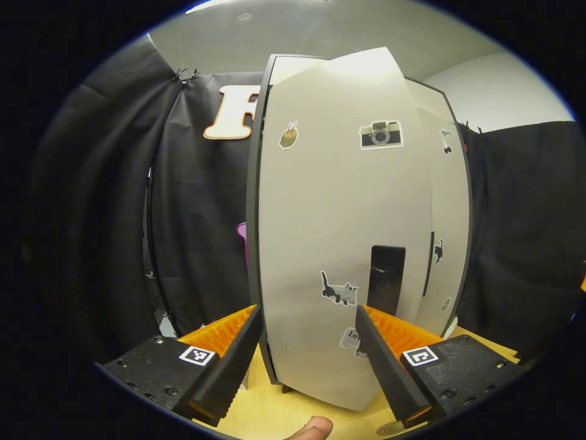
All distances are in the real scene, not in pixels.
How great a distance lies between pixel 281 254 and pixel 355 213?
13.1 centimetres

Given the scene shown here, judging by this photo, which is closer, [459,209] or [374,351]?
[374,351]

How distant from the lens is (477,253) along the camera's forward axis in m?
0.705

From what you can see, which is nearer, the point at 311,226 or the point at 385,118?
the point at 385,118

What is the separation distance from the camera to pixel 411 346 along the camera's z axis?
0.068 m

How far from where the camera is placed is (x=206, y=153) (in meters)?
0.608

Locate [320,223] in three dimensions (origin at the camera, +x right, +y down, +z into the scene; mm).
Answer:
(33, 5, 232)

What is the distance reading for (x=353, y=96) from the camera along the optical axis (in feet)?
0.627

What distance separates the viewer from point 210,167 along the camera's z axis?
61.5cm

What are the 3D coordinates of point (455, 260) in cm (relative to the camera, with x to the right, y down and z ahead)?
(35.3, 10.0, 31.1)

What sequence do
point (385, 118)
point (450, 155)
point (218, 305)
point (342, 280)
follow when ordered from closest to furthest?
1. point (385, 118)
2. point (342, 280)
3. point (450, 155)
4. point (218, 305)

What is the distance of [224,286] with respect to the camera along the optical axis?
0.656 metres

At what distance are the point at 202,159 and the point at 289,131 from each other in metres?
0.473

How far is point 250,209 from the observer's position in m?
0.310

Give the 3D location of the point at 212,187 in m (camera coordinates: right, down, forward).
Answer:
(-0.277, -0.124, 0.623)

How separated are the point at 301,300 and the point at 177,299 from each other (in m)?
0.619

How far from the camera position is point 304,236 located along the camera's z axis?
24.8 centimetres

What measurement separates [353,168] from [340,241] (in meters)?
0.094

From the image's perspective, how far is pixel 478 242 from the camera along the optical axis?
2.303 ft

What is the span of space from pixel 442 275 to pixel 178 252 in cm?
78.3

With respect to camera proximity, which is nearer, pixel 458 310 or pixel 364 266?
pixel 364 266

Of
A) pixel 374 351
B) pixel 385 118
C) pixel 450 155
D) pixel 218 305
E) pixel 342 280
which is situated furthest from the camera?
pixel 218 305

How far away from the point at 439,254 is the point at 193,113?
3.036 feet
